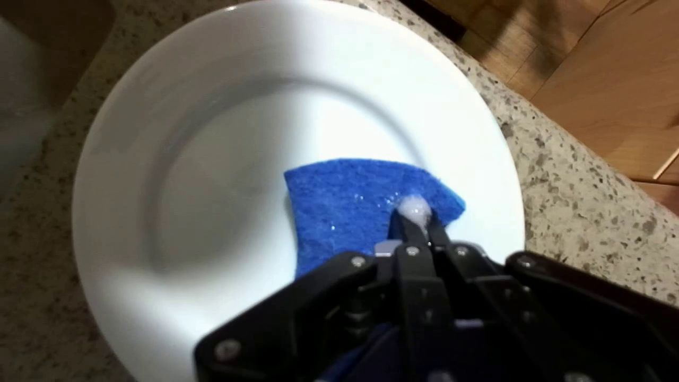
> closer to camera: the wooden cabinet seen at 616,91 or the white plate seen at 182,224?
The white plate.
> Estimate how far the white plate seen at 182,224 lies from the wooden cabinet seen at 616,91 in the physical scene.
59.1 cm.
